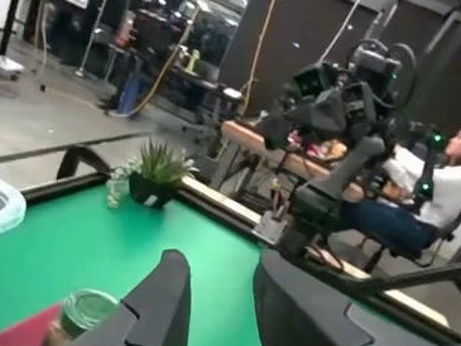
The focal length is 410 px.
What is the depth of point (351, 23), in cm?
426.8
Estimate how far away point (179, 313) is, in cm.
7.5
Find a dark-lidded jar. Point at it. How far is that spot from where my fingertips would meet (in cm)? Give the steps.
Where the fingertips would meet: pixel (219, 272), depth: about 11.0 cm
Dark-lidded jar: pixel (90, 306), depth: about 28.9 cm
Ahead = object depth - fingertip depth = 28.9 - 11.0 = 17.9 cm
Right of the fingertips: about -7.5 cm
Down from the fingertips: about 5.6 cm
Distance = sqrt(ahead^2 + right^2 + down^2) = sqrt(17.9^2 + (-7.5)^2 + 5.6^2) = 20.2 cm
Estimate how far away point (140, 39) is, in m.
4.26
